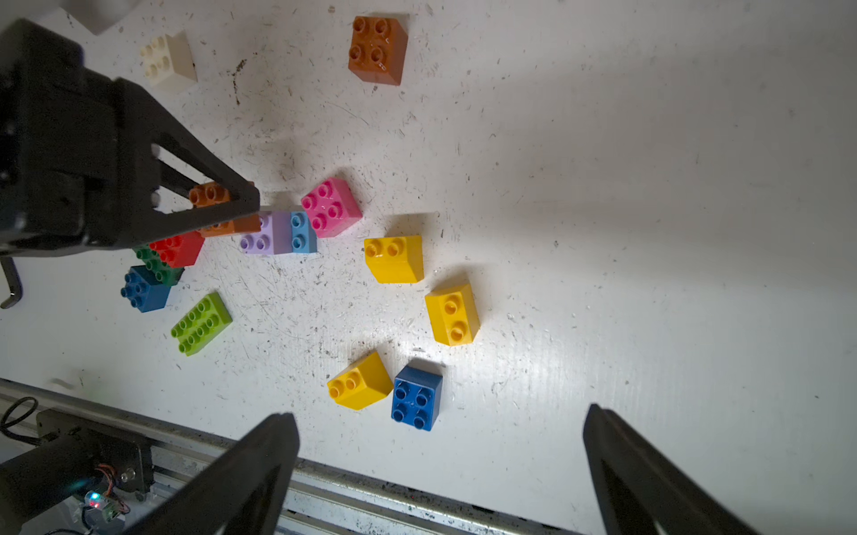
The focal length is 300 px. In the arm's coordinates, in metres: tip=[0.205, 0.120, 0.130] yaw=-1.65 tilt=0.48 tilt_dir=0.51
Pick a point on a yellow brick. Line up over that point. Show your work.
Yellow brick: pixel (394, 255)
Where the gripper would land: (483, 327)
Gap right in the picture ~ -0.054 m
Gap up in the picture ~ 0.048 m
Picture right, in the arm's axes = (cos(yaw), sin(yaw)) = (cos(-1.65), sin(-1.65)) = (-0.079, -0.997)
Picture up, in the arm's axes = (-sin(yaw), cos(yaw)) = (0.997, -0.079)
Move = gap right * picture right + gap up * picture up = -0.054 * (-0.079, -0.997) + 0.048 * (0.997, -0.079) = (0.052, 0.050) m
Goal = tip + move = (0.205, 0.120) + (0.052, 0.050) = (0.257, 0.170) m
Distance to move = sqrt(0.052**2 + 0.050**2) = 0.072 m
Lined up to begin with (within 0.02 m)? 0.072 >= 0.02, so no
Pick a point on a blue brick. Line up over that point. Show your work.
Blue brick: pixel (418, 385)
Where the gripper would land: (483, 327)
Gap right in the picture ~ -0.044 m
Gap up in the picture ~ -0.040 m
Picture right, in the arm's axes = (cos(yaw), sin(yaw)) = (cos(-1.65), sin(-1.65)) = (-0.079, -0.997)
Picture up, in the arm's axes = (-sin(yaw), cos(yaw)) = (0.997, -0.079)
Move = gap right * picture right + gap up * picture up = -0.044 * (-0.079, -0.997) + (-0.040) * (0.997, -0.079) = (-0.036, 0.047) m
Goal = tip + move = (0.205, 0.120) + (-0.036, 0.047) = (0.169, 0.167) m
Distance to move = sqrt((-0.036)**2 + 0.047**2) = 0.059 m
Lined up to begin with (within 0.02 m)? 0.059 >= 0.02, so no
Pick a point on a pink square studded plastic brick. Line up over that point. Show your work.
Pink square studded plastic brick: pixel (331, 208)
Where the gripper would land: (483, 327)
Gap right in the picture ~ -0.108 m
Gap up in the picture ~ 0.078 m
Picture right, in the arm's axes = (cos(yaw), sin(yaw)) = (cos(-1.65), sin(-1.65)) = (-0.079, -0.997)
Picture up, in the arm's axes = (-sin(yaw), cos(yaw)) = (0.997, -0.079)
Move = gap right * picture right + gap up * picture up = -0.108 * (-0.079, -0.997) + 0.078 * (0.997, -0.079) = (0.086, 0.102) m
Goal = tip + move = (0.205, 0.120) + (0.086, 0.102) = (0.291, 0.222) m
Distance to move = sqrt(0.086**2 + 0.102**2) = 0.133 m
Lined up to begin with (within 0.02 m)? 0.133 >= 0.02, so no
